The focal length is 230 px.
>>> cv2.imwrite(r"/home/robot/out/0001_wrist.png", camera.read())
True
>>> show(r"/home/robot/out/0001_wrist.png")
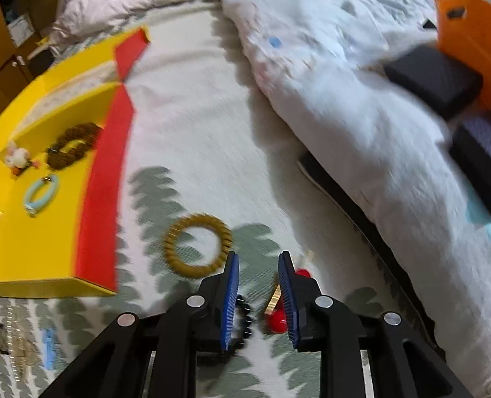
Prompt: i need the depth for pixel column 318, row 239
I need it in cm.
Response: around 20 cm

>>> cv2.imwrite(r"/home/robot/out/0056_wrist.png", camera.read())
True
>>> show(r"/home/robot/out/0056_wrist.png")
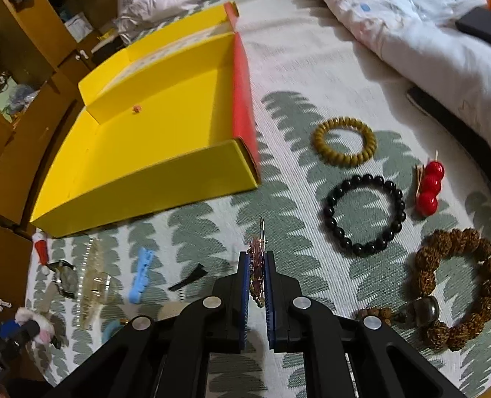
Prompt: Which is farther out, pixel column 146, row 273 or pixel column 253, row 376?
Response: pixel column 146, row 273

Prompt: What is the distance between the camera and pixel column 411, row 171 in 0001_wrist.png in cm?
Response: around 13 cm

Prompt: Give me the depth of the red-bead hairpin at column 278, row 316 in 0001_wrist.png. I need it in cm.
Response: around 15 cm

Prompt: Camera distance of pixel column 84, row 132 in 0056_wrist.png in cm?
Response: around 35 cm

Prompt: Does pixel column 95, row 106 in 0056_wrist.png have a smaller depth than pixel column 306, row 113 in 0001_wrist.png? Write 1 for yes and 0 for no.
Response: 0

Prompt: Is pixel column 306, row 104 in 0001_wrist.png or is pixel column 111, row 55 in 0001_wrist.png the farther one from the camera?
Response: pixel column 111, row 55 in 0001_wrist.png

